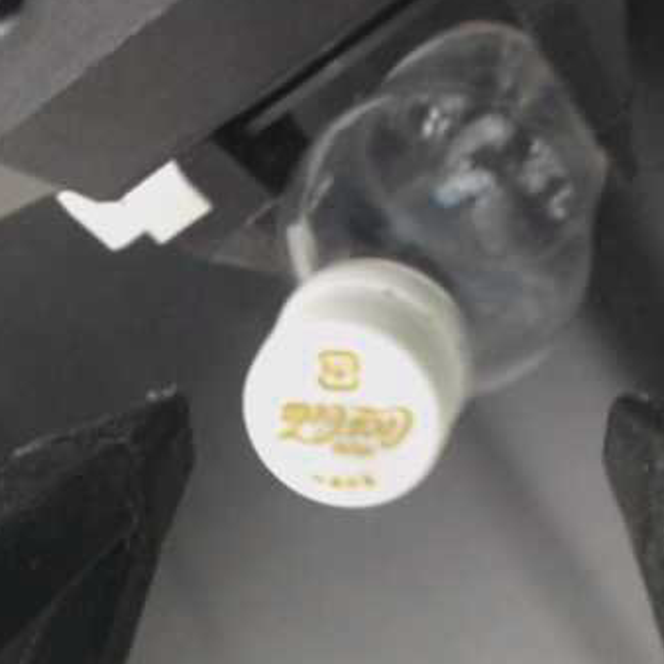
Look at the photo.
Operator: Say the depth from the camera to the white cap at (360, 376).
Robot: 0.181 metres
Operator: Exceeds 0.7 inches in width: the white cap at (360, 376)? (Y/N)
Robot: Y
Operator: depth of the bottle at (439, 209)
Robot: 0.233 metres
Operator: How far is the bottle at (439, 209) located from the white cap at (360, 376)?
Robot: 0.062 metres
